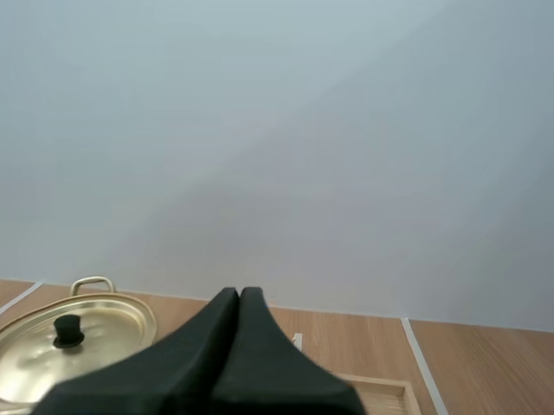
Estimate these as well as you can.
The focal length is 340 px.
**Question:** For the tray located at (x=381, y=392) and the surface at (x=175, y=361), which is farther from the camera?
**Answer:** tray located at (x=381, y=392)

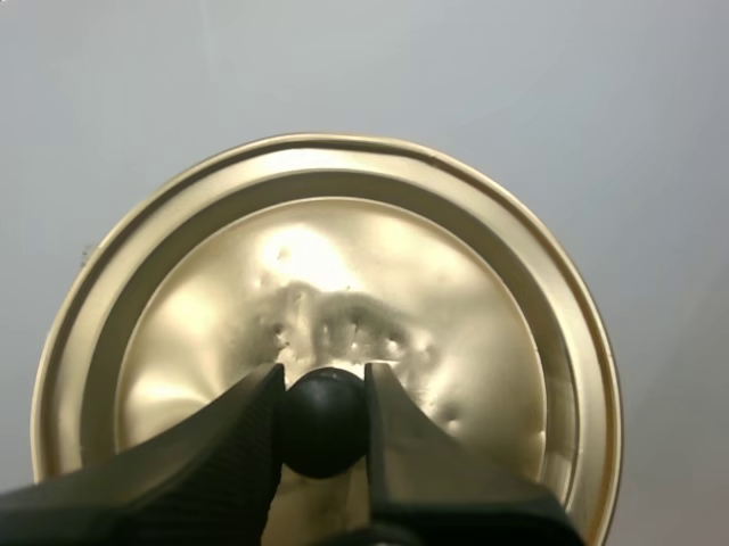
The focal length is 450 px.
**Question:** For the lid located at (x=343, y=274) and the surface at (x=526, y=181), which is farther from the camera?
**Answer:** surface at (x=526, y=181)

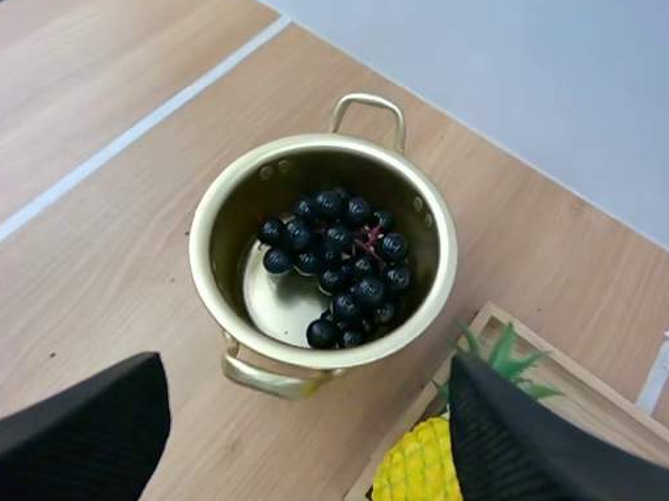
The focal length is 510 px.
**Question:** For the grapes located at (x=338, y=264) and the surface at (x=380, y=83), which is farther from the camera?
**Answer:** surface at (x=380, y=83)

